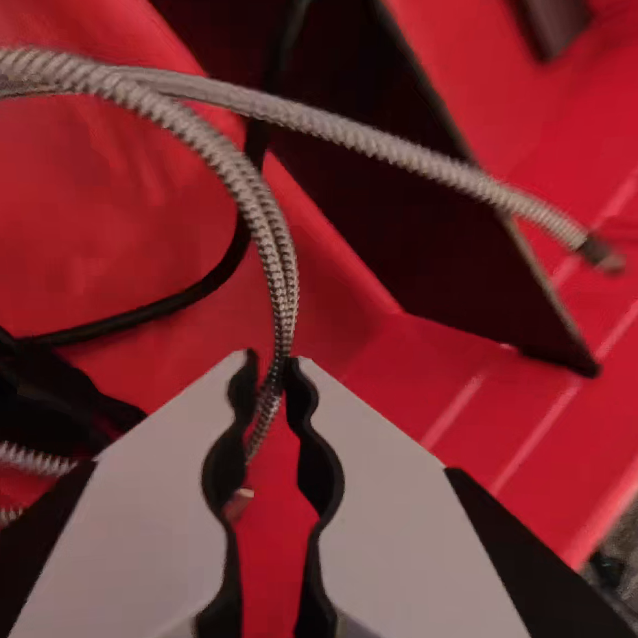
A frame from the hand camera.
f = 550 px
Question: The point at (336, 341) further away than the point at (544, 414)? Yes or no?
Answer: yes

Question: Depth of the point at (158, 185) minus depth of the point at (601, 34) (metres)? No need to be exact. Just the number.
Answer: -0.07

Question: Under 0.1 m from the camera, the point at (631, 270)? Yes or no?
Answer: no

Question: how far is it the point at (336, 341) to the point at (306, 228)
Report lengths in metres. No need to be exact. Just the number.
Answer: 0.04

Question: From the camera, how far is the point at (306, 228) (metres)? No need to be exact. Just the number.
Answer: 0.19

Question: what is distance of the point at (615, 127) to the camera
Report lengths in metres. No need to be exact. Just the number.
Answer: 0.21

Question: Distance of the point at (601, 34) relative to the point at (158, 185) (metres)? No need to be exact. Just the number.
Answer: 0.18

